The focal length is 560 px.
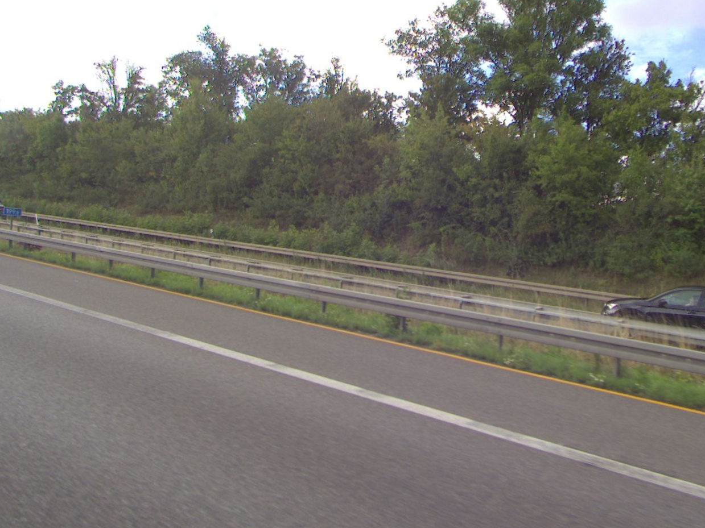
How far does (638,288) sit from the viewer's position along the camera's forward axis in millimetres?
22404

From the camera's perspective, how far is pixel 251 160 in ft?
125

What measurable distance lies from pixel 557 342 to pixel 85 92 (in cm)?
6112

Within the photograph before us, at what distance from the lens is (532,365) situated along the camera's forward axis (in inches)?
352

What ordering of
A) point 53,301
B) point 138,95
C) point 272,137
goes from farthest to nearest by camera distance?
point 138,95, point 272,137, point 53,301

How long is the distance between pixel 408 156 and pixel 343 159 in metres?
5.82

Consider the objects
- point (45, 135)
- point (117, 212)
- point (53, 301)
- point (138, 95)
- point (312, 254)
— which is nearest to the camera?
point (53, 301)

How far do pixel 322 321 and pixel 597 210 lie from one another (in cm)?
1734

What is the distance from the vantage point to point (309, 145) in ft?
120

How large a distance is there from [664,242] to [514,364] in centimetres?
1847

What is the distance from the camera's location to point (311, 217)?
3350 cm

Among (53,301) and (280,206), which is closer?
(53,301)

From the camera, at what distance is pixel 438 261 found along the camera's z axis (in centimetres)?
2559

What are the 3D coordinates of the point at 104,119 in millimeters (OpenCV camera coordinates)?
(-22073, -12507, 52632)

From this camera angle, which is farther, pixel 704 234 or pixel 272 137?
pixel 272 137

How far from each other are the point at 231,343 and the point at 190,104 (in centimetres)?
3935

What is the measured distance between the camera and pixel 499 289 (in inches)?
913

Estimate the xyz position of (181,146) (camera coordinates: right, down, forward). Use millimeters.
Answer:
(-12684, -8500, 43323)

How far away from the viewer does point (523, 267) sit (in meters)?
25.4

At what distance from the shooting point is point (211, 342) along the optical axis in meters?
8.01

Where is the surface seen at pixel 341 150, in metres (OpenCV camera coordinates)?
(-0.63, -6.84, 35.30)

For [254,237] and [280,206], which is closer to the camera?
[254,237]

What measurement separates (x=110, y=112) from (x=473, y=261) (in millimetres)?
47386
